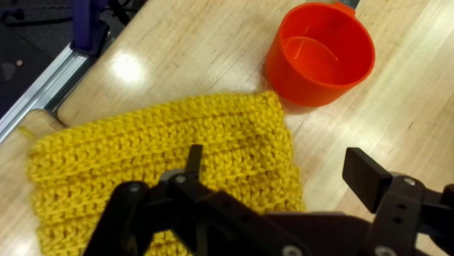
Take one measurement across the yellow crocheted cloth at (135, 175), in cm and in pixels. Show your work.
Physical span ≈ 16.6 cm
Edge pixels: (31, 197), (291, 144)
Apparent span = √((291 − 31)² + (197 − 144)²) = 265 px
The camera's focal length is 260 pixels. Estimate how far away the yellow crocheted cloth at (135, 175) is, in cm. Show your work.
Depth = focal length × physical span ÷ apparent span = 260 × 16.6 ÷ 265 = 16.3 cm
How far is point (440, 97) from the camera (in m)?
0.20
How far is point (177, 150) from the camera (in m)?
0.17
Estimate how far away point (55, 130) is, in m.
0.19
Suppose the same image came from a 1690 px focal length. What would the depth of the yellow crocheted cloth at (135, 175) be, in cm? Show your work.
Depth = focal length × physical span ÷ apparent span = 1690 × 16.6 ÷ 265 = 105.9 cm
